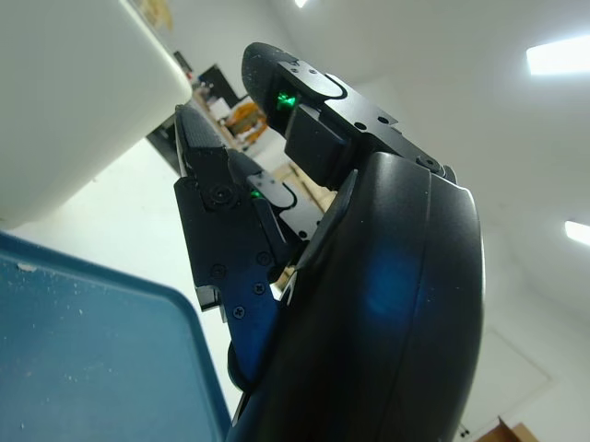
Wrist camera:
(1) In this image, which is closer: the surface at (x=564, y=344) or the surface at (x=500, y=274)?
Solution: surface at (x=564, y=344)
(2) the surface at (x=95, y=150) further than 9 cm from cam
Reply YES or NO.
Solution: YES
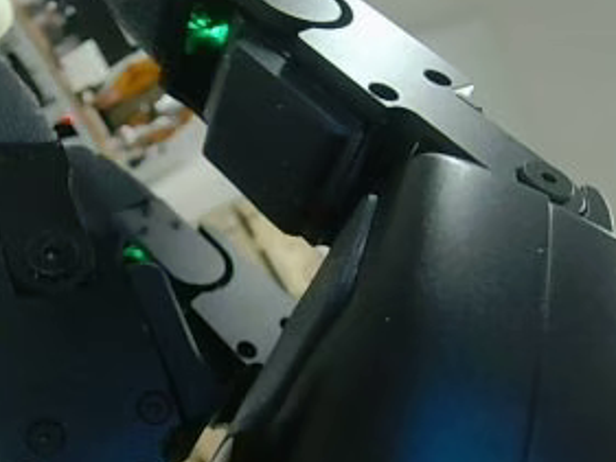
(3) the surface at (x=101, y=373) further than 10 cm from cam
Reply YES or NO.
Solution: NO
